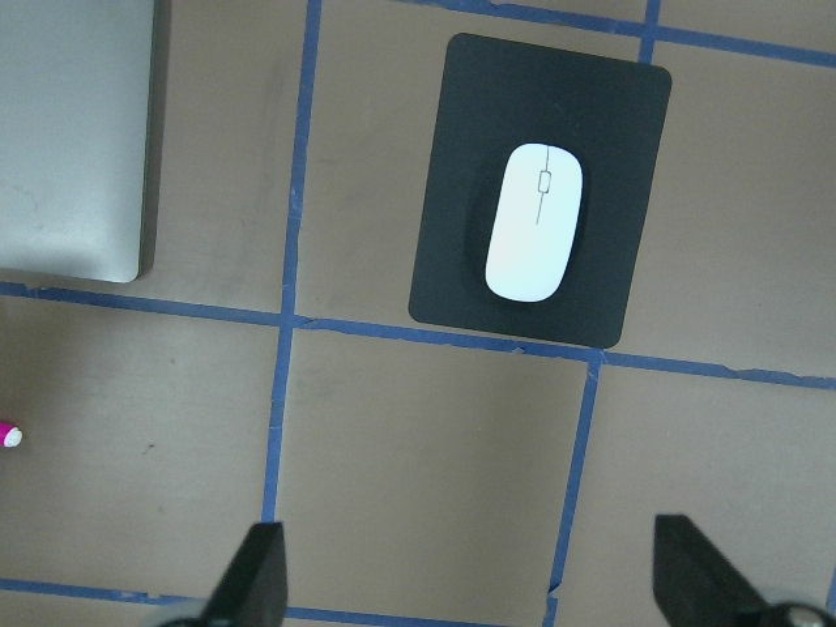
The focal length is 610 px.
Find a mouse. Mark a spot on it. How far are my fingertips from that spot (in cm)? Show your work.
Where the fingertips would meet: pixel (465, 532), depth ≈ 16.0 cm
Mouse: pixel (536, 222), depth ≈ 43.1 cm
Ahead = object depth − fingertip depth = 43.1 − 16.0 = 27.1 cm
Right of the fingertips ≈ 7.0 cm
Down from the fingertips ≈ -12.2 cm
Total distance = √(ahead² + right² + down²) = √(27.1² + 7.0² + (-12.2)²) = 30.5 cm
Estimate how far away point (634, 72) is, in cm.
43.6
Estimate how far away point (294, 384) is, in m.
0.466
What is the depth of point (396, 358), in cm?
46.5
